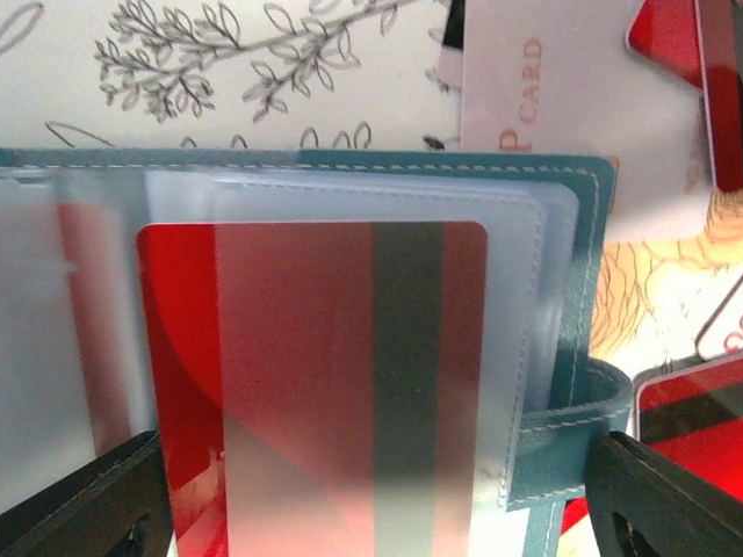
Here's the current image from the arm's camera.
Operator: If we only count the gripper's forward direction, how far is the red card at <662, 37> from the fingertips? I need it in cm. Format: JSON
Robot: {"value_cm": 2.9}
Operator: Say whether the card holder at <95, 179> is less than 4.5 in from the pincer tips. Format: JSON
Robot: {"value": true}
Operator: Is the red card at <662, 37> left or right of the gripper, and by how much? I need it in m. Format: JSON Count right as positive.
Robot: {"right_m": 0.050}
